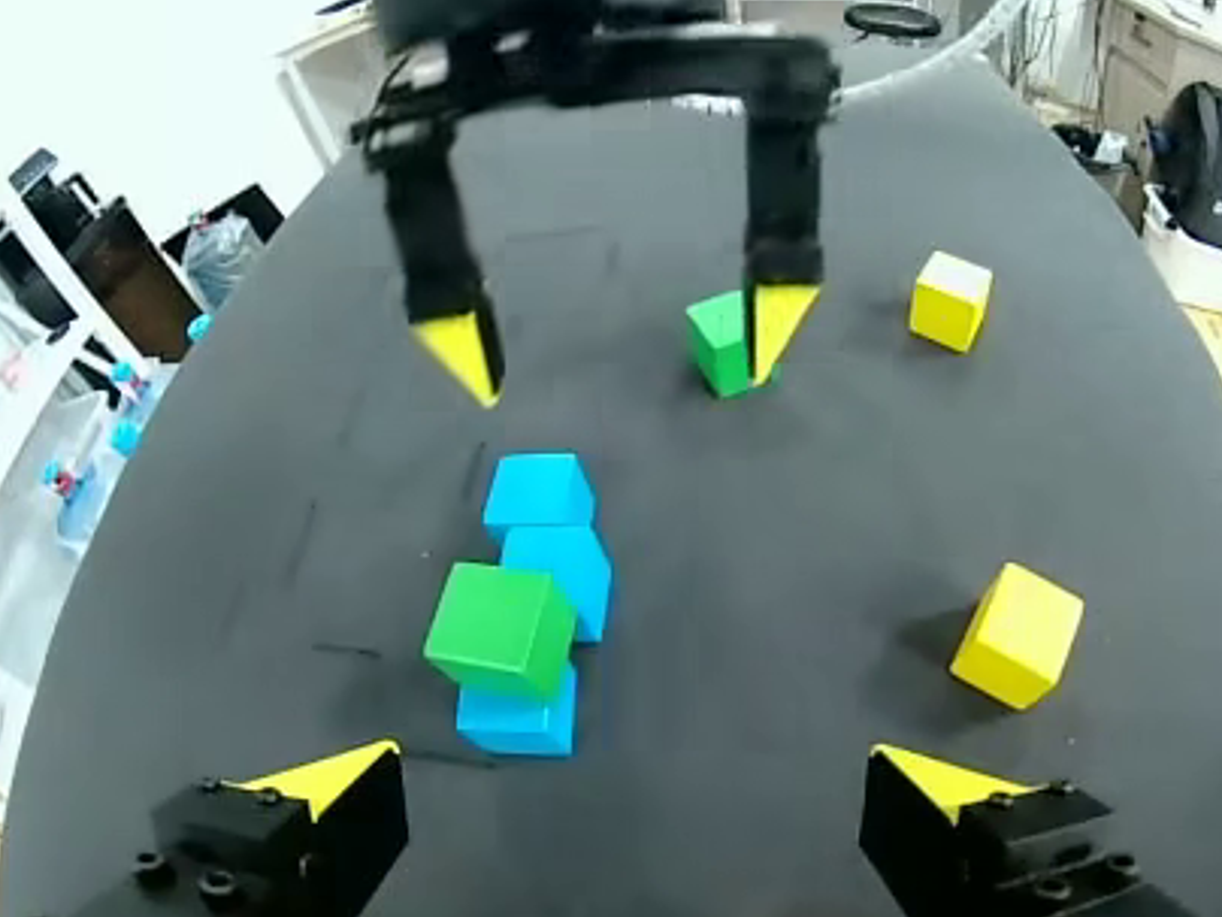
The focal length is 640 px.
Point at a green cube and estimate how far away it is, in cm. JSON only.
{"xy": [503, 621], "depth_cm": 16.5}
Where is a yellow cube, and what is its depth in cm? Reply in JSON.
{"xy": [1020, 631], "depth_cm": 16.1}
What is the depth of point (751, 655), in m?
0.207
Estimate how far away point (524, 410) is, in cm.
28.7
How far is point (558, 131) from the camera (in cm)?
46.0
